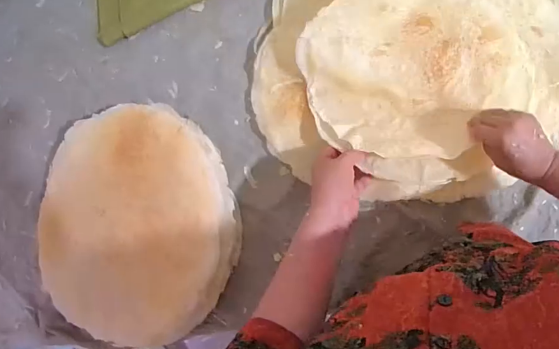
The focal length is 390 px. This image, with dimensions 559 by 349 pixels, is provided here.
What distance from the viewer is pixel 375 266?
1.793 ft

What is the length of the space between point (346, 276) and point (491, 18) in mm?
477

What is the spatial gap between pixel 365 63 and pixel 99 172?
17.51 inches

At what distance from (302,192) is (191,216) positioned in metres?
0.169

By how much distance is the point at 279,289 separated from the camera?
417mm

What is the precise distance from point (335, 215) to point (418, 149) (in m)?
0.150

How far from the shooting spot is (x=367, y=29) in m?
0.565

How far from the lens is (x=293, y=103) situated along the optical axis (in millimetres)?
600

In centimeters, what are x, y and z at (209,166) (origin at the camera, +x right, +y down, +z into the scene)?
(-10.1, -1.0, 55.7)

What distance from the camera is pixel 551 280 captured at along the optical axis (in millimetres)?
246

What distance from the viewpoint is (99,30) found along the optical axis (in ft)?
2.323

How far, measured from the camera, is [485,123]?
44.8 cm

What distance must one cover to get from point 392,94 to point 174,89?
370 mm

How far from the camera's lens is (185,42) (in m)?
0.676

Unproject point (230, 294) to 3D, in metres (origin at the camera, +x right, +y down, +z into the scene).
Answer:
(-0.079, 0.177, 0.569)

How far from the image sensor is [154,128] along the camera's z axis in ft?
1.886

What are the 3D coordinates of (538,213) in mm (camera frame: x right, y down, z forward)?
(384, 67, 496)
